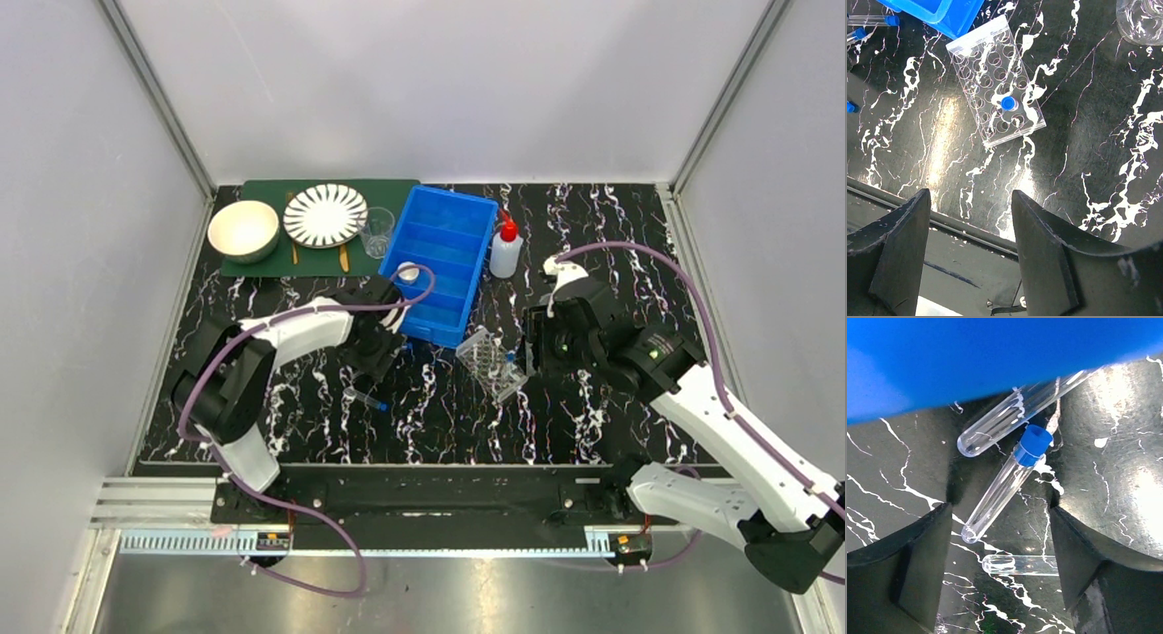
Query: how far the rack at pixel (x=984, y=66) from gripper fingers
Reply in plain English.
Result: Measured from the fingertips, the rack at pixel (x=984, y=66) is 22.8 cm away.
